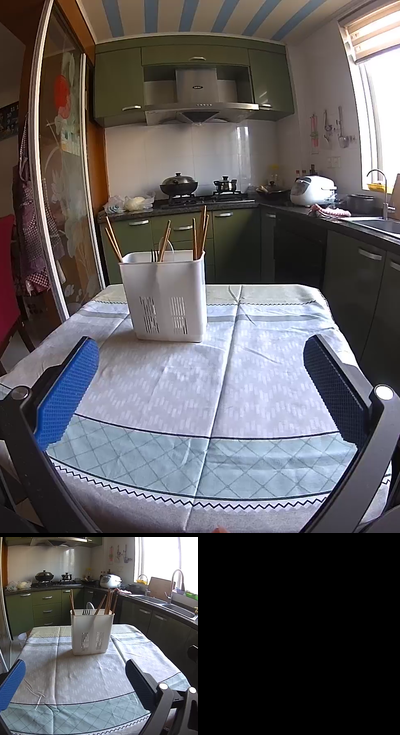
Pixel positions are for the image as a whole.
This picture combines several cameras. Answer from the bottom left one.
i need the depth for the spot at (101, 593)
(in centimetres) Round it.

Approx. 157 centimetres.

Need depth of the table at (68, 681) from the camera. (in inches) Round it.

Approx. 13 inches.

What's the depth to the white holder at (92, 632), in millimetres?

Approx. 409 millimetres.

